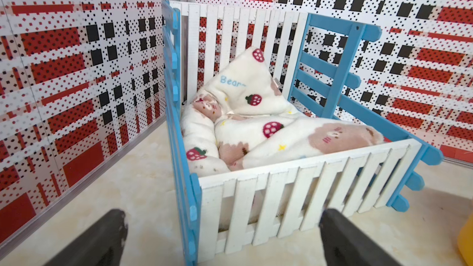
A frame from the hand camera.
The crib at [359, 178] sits 22 cm from the gripper's fingertips.
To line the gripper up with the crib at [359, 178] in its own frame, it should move 16 cm right and 9 cm down.
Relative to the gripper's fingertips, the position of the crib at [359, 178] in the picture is higher.
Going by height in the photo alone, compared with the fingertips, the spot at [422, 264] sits lower.
